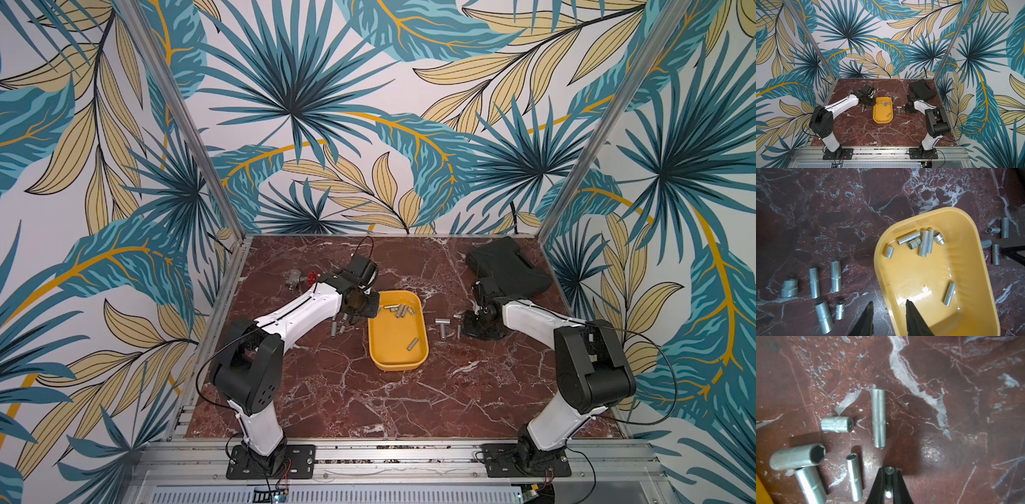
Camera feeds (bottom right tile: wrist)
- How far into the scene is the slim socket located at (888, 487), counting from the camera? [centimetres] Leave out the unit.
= 8.8
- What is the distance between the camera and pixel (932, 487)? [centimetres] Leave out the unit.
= 9.9
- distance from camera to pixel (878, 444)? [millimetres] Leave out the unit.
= 84
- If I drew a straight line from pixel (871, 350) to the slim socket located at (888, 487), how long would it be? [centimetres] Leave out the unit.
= 11.5
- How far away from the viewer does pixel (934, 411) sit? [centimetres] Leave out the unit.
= 8.4
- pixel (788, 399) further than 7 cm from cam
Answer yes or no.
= Yes
